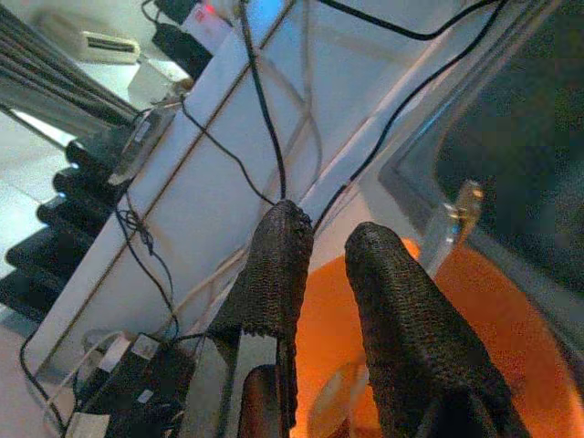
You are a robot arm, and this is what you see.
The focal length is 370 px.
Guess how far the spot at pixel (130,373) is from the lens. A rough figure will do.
537 mm.

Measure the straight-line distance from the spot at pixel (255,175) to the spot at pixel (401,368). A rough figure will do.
446 mm.

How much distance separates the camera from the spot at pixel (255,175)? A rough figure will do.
497 mm.

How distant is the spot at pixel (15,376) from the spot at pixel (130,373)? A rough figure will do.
259 mm.

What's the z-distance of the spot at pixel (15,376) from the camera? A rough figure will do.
630 mm.

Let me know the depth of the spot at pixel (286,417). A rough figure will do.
62 mm.

